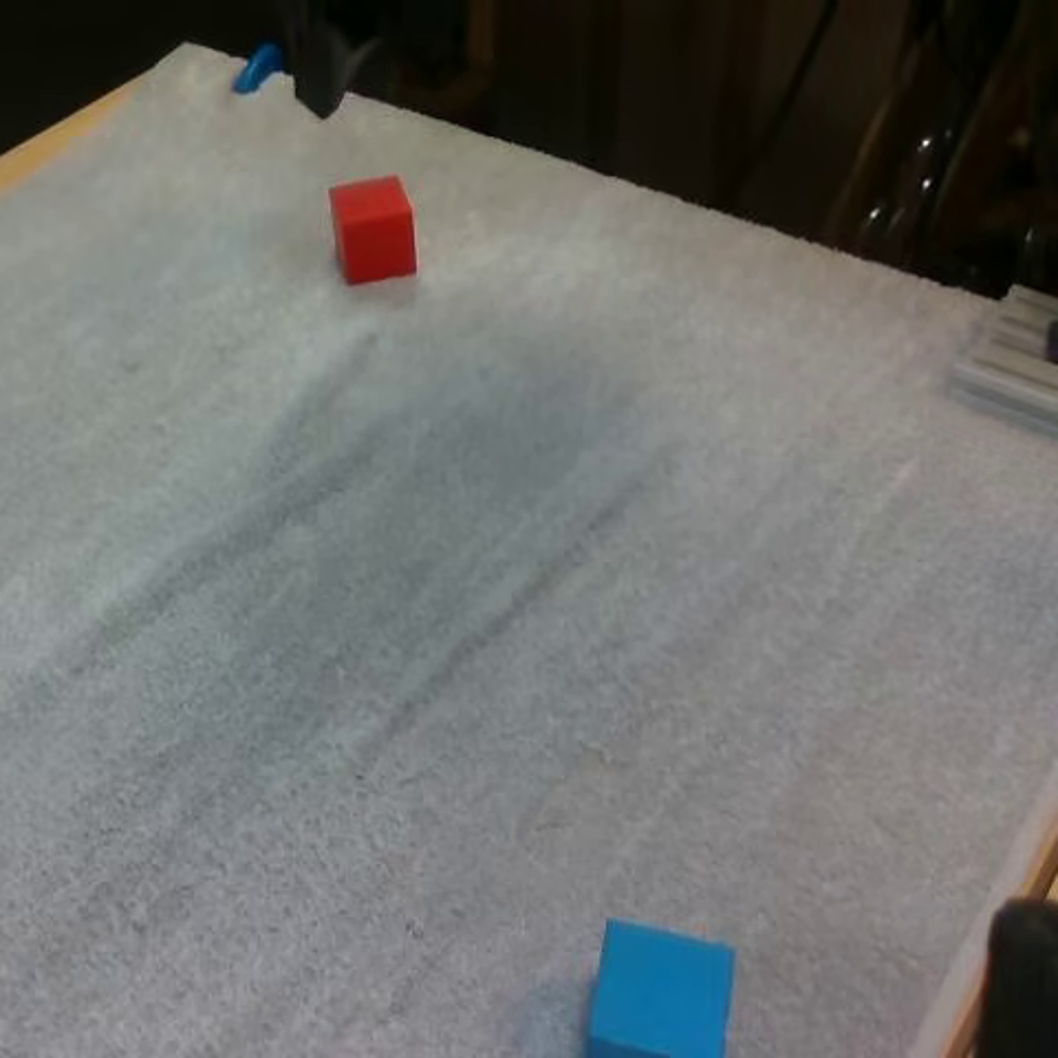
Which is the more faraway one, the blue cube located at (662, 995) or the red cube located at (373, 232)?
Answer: Of the blue cube located at (662, 995) and the red cube located at (373, 232), the camera is farther from the red cube.
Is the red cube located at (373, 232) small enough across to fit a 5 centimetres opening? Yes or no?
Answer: Yes
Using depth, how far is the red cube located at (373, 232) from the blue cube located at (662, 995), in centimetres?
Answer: The distance separating the red cube located at (373, 232) and the blue cube located at (662, 995) is roughly 38.6 centimetres.
